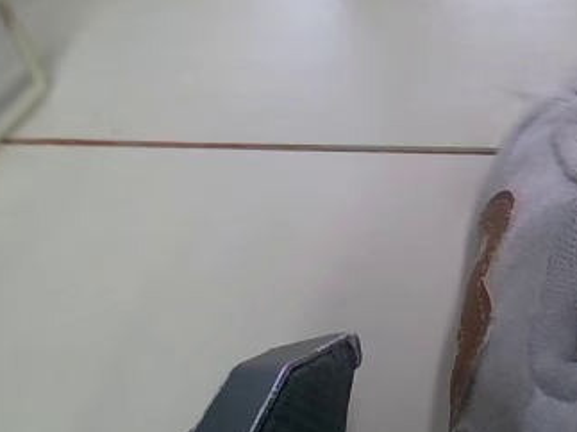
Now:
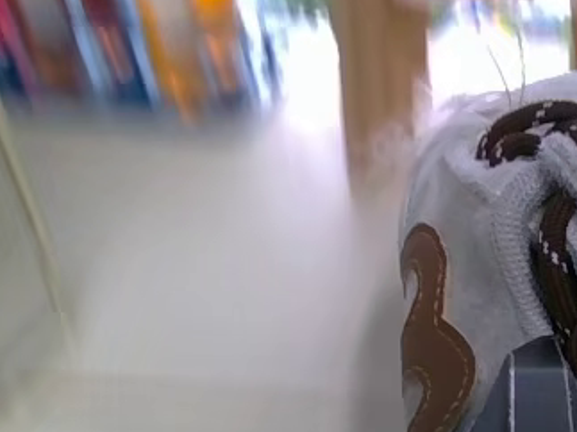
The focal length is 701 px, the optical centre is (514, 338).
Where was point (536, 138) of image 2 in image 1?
on the gripper
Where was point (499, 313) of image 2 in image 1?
moved
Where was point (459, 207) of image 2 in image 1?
moved
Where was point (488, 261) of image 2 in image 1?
moved
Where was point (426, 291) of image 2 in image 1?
on the gripper
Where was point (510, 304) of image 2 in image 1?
moved
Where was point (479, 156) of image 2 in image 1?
on the gripper
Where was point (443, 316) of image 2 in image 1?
on the gripper
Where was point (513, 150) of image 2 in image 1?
on the gripper
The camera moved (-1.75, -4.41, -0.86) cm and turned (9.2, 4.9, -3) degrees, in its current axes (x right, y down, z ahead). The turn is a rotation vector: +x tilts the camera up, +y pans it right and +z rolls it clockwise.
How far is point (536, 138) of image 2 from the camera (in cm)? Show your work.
Match in image 1: it moves with the camera, so can't triangulate
Estimated depth ≈ 12.1 cm
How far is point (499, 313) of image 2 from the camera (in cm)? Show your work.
Match in image 1: it moved, so can't triangulate
Estimated depth ≈ 10.7 cm
